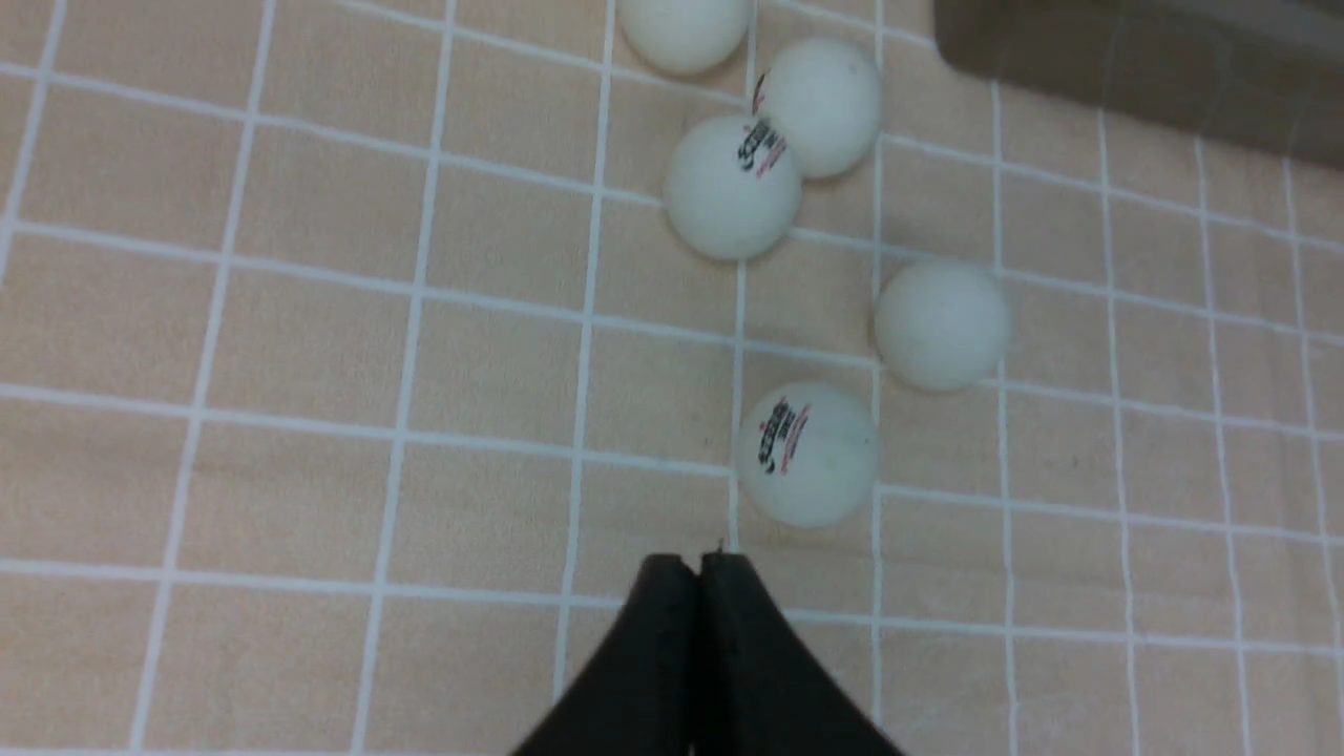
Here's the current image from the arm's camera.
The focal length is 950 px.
| the logo ball @ (809, 454) span across (millimeters) | 37 |
| d(the logo ball @ (809, 454), the box @ (1145, 63)) (millimeters) | 177 |
| depth reading for the box @ (1145, 63) (millimeters) | 303 |
